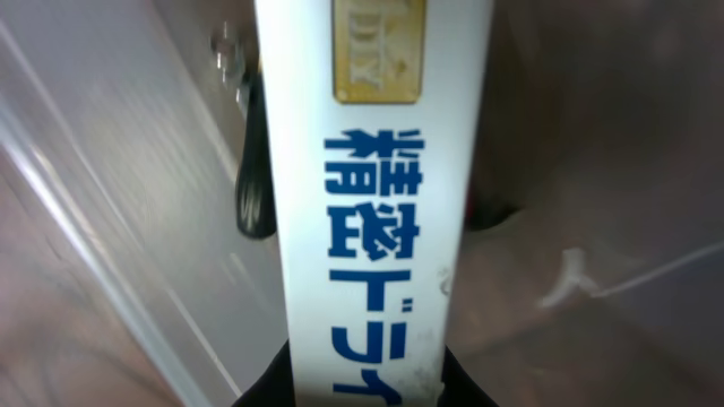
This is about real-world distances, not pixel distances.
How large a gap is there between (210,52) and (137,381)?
0.673 feet

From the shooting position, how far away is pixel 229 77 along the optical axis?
18.5 centimetres

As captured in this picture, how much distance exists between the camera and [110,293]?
214mm

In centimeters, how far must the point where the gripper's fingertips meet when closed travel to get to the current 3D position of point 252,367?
16.4

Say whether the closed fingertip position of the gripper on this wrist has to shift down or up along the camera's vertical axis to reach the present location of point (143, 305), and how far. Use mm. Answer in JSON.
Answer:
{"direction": "down", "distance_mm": 27}

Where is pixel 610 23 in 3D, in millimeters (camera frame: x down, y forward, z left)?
(-90, 182, -126)

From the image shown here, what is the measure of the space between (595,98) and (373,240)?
0.629ft

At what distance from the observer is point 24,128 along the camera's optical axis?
0.623 ft

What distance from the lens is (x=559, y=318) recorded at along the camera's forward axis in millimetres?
224

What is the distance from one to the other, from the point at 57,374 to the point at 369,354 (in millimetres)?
267

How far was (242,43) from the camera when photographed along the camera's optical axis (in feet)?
0.595

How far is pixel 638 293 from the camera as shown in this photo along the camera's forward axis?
0.724 feet

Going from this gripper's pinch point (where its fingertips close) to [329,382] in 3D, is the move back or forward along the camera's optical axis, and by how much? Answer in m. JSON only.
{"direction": "back", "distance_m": 0.034}

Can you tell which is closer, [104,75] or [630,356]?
[104,75]

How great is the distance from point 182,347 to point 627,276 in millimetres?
273

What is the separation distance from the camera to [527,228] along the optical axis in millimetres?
209

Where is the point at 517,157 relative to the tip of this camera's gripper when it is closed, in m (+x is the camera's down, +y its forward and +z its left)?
(-0.059, 0.103, -0.086)

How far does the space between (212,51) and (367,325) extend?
0.173 metres

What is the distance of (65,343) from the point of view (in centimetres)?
22.2

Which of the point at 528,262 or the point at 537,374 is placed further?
the point at 537,374

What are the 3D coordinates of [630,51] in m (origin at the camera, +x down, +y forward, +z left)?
(-0.077, 0.186, -0.139)

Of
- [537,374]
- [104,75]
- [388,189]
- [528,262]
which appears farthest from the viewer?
[537,374]

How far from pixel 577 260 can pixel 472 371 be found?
94 millimetres

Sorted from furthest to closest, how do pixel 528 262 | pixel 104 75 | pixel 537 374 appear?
pixel 537 374, pixel 528 262, pixel 104 75

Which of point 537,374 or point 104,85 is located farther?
point 537,374

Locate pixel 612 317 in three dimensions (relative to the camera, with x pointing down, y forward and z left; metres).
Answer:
(0.071, 0.224, -0.157)

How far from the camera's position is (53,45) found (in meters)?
0.180
